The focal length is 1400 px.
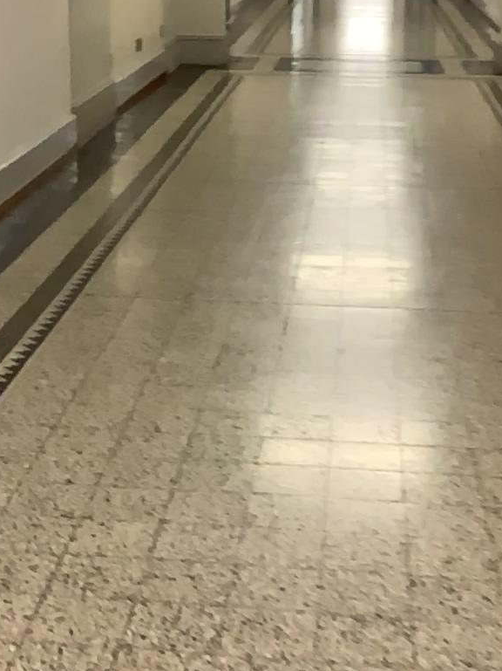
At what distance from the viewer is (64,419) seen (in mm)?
4109

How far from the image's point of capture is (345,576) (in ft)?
10.5

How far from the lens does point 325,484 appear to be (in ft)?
12.2

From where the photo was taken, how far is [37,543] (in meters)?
3.34
